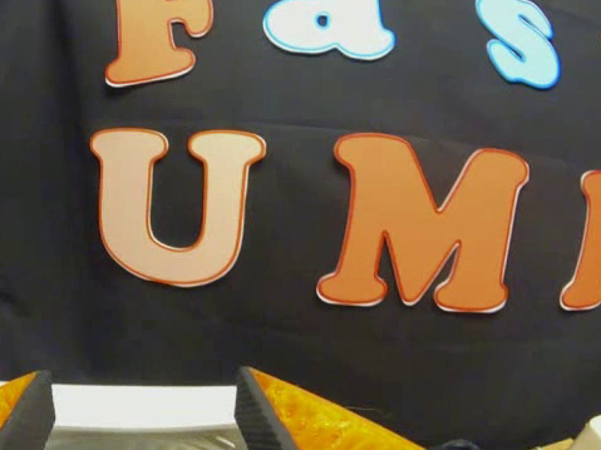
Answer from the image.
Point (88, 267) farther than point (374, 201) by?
10.5cm

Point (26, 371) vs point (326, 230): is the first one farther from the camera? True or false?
true

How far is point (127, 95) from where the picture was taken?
67.1cm

